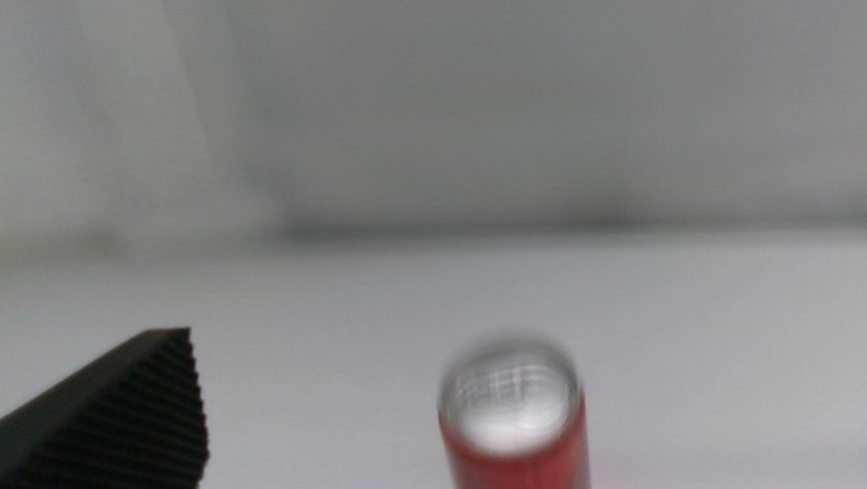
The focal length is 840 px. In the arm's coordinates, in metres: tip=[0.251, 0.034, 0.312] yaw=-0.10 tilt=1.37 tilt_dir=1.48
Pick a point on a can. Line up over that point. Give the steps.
Can: pixel (513, 424)
Where the gripper would land: below the picture
Error right in the picture ≈ -0.022 m
Error up in the picture ≈ 0.127 m
Picture right, in the arm's axes = (cos(yaw), sin(yaw)) = (cos(-0.10), sin(-0.10)) = (0.995, -0.100)
Picture up, in the arm's axes = (-sin(yaw), cos(yaw)) = (0.100, 0.995)
Move = error right × picture right + error up × picture up = -0.022 × (0.995, -0.100) + 0.127 × (0.100, 0.995) = (-0.009, 0.129) m
Goal = tip + move = (0.251, 0.034) + (-0.009, 0.129) = (0.242, 0.163) m
Length of the move = √((-0.009)² + 0.129²) = 0.129 m
Lined up already (within 0.02 m)? 0.129 ≥ 0.02, so no
